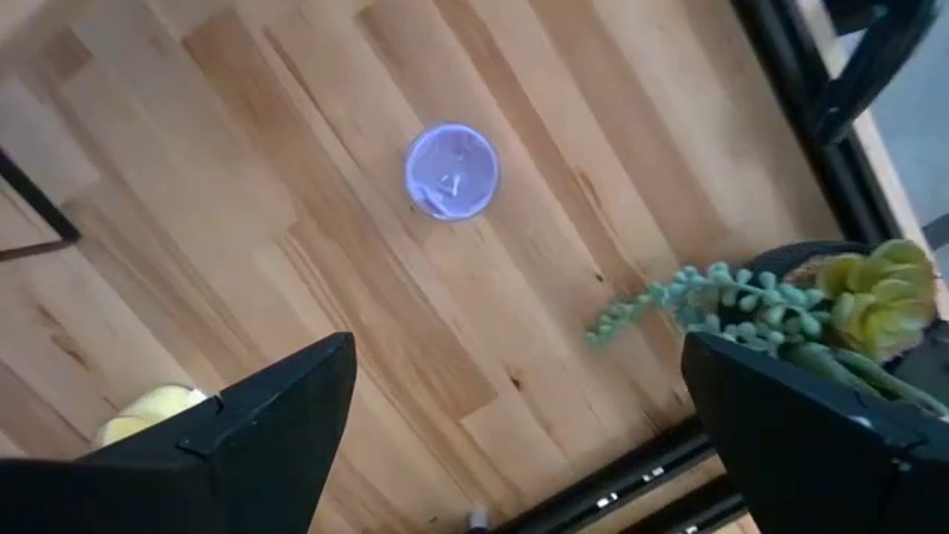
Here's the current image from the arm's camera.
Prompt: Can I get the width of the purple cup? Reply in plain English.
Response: About 0.051 m across.

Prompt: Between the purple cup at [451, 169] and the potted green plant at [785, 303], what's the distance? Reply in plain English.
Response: Estimated: 0.184 m.

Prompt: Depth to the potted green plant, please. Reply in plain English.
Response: Approximately 0.240 m.

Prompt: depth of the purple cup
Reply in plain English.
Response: 0.258 m, roughly.

